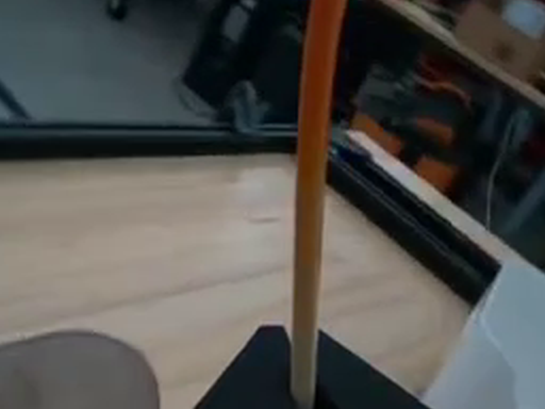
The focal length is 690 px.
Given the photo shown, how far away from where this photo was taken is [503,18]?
2.607 meters

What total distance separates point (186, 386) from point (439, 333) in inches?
9.42

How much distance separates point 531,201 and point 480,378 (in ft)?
8.963

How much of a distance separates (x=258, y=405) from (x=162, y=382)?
264 millimetres

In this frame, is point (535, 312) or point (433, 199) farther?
point (433, 199)

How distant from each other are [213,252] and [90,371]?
0.247m

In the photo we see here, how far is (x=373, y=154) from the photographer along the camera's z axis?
0.766 metres

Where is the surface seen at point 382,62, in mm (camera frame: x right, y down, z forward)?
(505, -653, 3290)

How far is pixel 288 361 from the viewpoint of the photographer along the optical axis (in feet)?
0.293

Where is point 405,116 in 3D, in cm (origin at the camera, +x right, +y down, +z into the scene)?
(50.6, -33.4, 270.5)

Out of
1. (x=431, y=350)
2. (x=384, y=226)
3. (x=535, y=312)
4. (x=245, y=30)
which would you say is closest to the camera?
(x=535, y=312)

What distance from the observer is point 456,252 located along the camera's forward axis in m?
0.600

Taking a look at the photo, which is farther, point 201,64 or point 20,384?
point 201,64

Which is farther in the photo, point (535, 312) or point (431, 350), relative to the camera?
point (431, 350)

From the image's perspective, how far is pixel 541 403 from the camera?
413mm

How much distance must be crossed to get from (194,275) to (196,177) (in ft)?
0.415

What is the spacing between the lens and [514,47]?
259.5cm

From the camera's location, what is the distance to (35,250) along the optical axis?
36.0 cm

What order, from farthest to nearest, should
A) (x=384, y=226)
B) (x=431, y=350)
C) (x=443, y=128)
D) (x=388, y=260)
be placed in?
(x=443, y=128) > (x=384, y=226) > (x=388, y=260) > (x=431, y=350)

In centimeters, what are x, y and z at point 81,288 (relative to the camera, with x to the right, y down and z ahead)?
(-10.0, 4.4, 35.3)

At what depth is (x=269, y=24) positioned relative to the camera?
3103mm

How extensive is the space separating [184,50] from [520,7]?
5.920 feet

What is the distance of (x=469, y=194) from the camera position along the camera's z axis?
2.994 m
